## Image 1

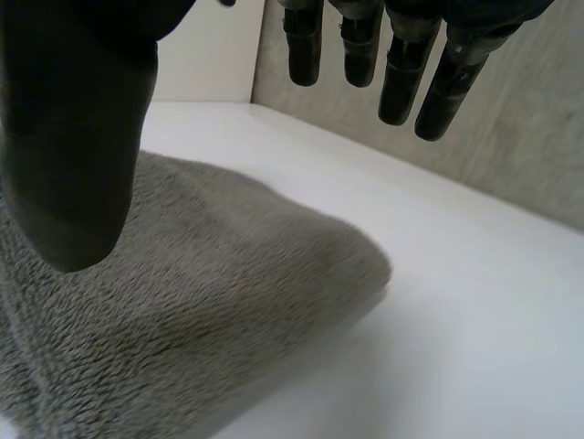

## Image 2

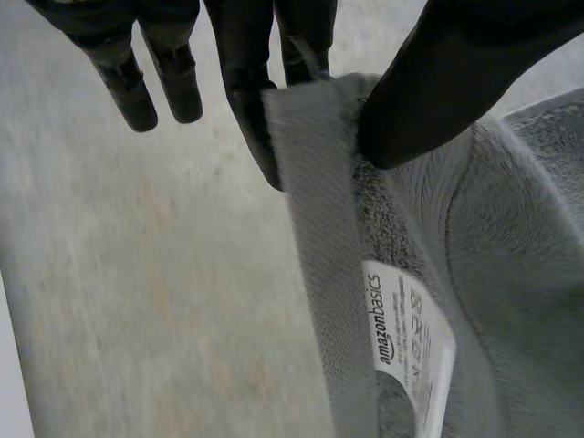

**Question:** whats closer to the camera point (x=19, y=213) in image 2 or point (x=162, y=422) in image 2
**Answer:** point (x=162, y=422) in image 2

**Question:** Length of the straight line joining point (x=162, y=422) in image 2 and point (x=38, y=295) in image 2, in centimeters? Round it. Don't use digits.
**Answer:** twenty-nine centimetres

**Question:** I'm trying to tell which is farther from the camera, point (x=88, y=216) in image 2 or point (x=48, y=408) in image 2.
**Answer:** point (x=88, y=216) in image 2

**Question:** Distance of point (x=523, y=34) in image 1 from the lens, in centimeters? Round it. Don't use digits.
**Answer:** fifty-one centimetres

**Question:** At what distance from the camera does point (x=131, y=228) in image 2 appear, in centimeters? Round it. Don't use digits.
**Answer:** sixty-three centimetres

